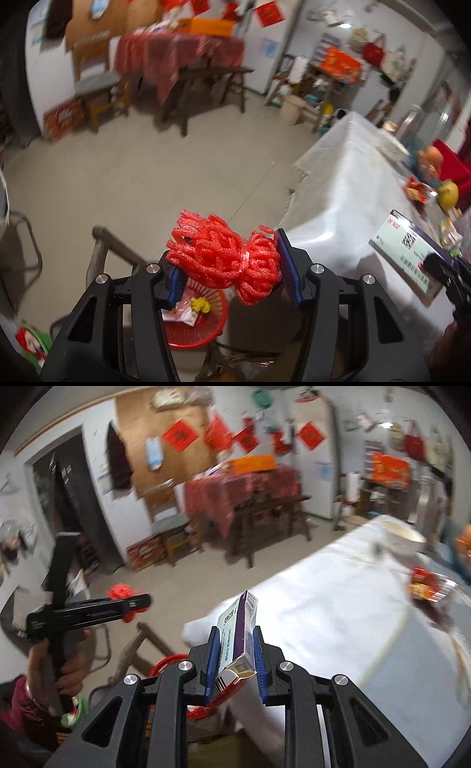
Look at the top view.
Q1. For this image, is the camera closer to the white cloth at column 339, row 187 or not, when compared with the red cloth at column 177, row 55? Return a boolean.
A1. True

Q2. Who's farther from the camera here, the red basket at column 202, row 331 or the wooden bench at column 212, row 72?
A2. The wooden bench.

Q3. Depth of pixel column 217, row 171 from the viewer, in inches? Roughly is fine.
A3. 45 in.

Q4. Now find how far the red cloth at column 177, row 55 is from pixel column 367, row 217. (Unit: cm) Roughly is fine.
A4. 122 cm.

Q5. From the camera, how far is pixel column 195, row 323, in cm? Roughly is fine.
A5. 39 cm.

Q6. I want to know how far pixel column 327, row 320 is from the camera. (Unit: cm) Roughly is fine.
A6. 4 cm.

